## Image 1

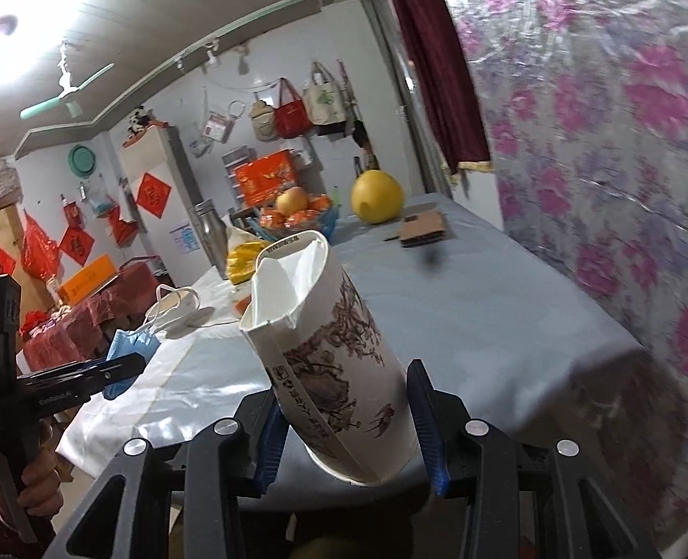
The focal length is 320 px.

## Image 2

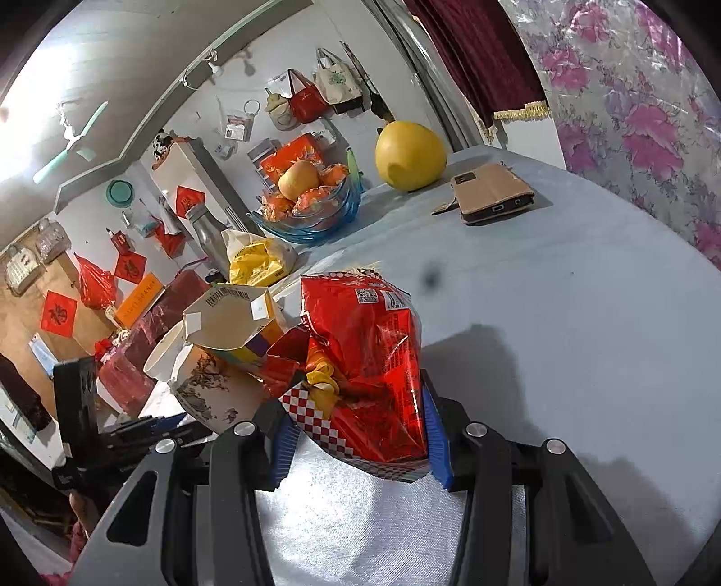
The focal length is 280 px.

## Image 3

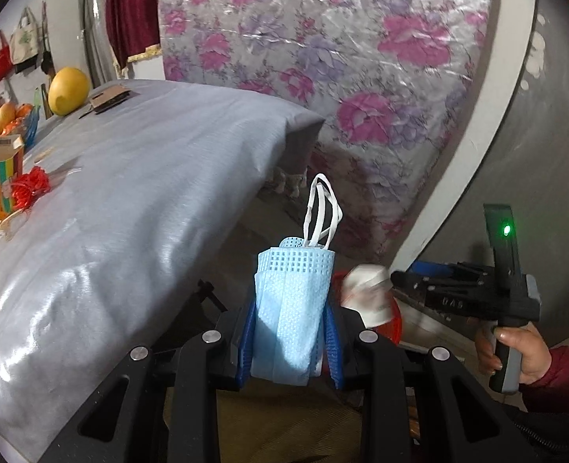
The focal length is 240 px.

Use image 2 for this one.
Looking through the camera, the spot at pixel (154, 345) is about 130.0 centimetres away.
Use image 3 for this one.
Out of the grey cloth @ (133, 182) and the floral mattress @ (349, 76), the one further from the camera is the floral mattress.
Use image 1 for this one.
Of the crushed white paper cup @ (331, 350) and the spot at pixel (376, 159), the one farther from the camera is the spot at pixel (376, 159).
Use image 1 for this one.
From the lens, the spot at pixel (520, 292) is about 31.1 centimetres away.
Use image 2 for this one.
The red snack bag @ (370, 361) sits 9.8 centimetres from the camera.
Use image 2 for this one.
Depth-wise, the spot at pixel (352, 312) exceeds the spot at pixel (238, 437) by 3.5 centimetres.
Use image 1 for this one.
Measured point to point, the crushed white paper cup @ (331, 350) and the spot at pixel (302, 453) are 20.1 centimetres apart.
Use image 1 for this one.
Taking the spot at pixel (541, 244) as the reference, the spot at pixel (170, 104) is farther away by 169.2 centimetres.
